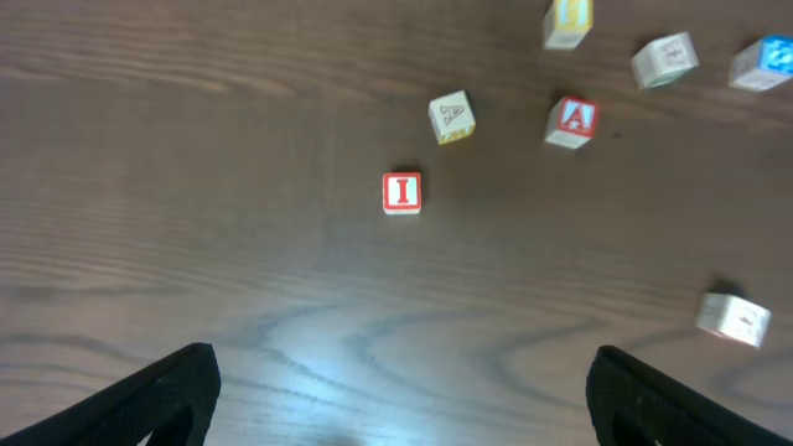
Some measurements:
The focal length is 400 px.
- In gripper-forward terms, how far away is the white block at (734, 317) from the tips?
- Around 174mm forward.
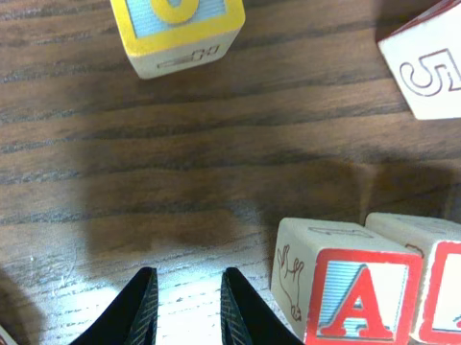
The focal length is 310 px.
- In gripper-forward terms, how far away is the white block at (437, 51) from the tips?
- Around 21mm forward.
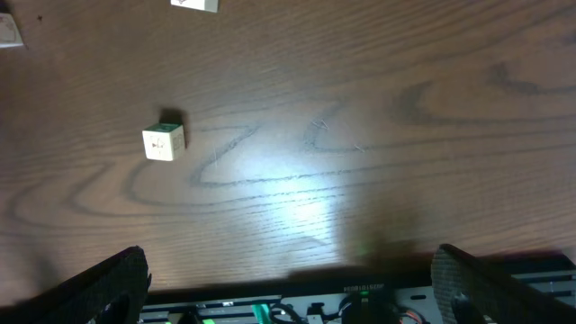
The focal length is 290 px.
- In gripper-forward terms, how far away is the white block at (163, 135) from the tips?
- Around 198mm forward.
